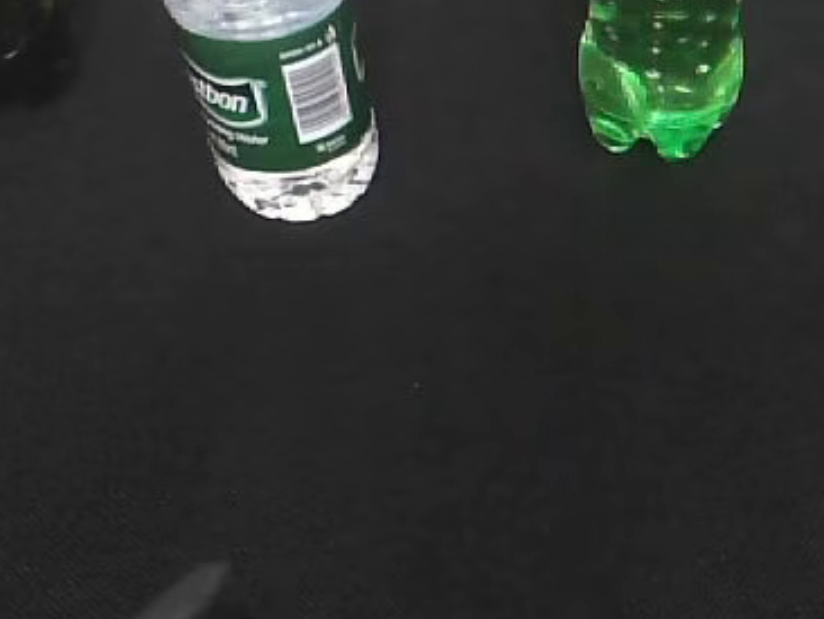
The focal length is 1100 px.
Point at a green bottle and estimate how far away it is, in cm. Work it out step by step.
Pixel: (669, 25)
Opposite edges: (582, 33), (744, 39)
Size in the image = sqrt((744 - 582)^2 + (39 - 33)^2) = 162 px
Real size: about 5.6 cm
Distance = focal length * real size / size in the image = 1100 * 5.6 / 162 = 38.0 cm
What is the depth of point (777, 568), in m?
0.293
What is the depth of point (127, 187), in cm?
37.9
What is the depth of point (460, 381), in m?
0.329
